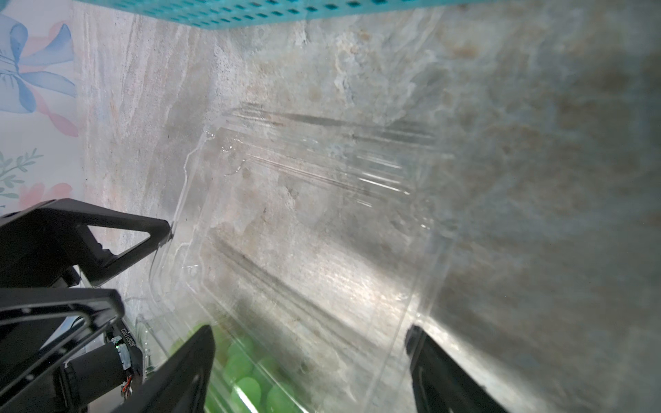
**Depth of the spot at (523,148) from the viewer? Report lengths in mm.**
~80 mm

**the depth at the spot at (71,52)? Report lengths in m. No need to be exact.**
~0.44 m

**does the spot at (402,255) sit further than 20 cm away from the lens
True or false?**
false

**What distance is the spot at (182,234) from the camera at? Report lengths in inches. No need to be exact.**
~9 in

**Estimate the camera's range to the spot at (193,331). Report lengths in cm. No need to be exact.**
~23 cm

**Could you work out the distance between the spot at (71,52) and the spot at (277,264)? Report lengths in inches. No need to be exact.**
~24 in

